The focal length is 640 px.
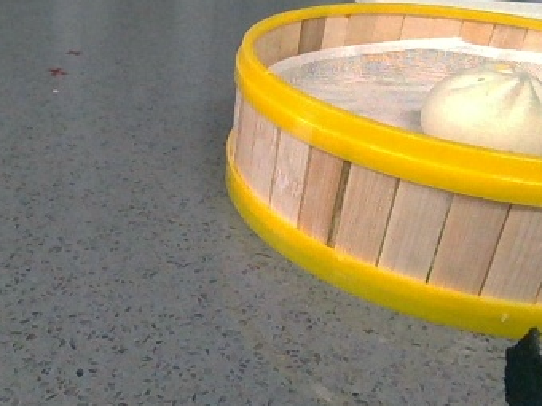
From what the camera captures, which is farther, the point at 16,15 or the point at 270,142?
the point at 16,15

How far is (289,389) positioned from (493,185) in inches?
3.56

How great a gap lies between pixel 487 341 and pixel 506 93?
11.4 centimetres

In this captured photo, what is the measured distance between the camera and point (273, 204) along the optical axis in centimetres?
26.4

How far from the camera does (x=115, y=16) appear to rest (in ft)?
1.987

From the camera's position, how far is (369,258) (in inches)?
9.46

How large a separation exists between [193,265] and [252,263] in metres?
0.024

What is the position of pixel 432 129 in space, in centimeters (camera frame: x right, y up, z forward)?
(7.3, 3.3, 30.8)

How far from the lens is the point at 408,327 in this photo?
0.235m

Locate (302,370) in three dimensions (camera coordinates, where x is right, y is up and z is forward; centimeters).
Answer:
(1.0, -5.4, 20.8)

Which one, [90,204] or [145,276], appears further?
[90,204]

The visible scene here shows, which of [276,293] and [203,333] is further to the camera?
[276,293]

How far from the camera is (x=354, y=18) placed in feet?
1.262

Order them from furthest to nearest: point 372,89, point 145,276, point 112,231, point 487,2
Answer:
point 487,2 > point 372,89 > point 112,231 > point 145,276

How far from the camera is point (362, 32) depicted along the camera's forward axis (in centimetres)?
39.1

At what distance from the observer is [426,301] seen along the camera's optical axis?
23.5 cm

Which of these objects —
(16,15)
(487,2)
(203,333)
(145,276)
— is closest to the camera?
(203,333)

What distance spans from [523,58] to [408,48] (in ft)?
0.210

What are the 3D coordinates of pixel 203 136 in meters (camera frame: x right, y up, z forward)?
(-0.039, 0.038, 0.366)

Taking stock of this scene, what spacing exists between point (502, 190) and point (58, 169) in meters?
0.205

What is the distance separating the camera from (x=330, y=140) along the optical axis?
22.9 centimetres

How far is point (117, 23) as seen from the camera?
0.586m

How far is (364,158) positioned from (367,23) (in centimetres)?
19.1
